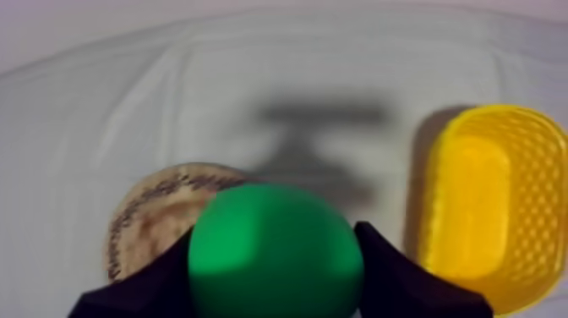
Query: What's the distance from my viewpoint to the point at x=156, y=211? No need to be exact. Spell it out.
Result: forty-one centimetres
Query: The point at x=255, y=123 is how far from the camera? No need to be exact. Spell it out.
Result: forty-two centimetres
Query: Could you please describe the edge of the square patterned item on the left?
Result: The patterned item on the left is actually round, and it has a dark decorative band around its edge.
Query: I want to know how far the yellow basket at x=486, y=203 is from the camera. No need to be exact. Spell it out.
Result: thirty-eight centimetres
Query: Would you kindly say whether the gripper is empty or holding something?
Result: The gripper is holding a smooth, rounded green object.
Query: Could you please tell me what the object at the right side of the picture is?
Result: A yellow plastic basket
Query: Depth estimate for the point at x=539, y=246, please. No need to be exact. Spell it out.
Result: thirty-one centimetres
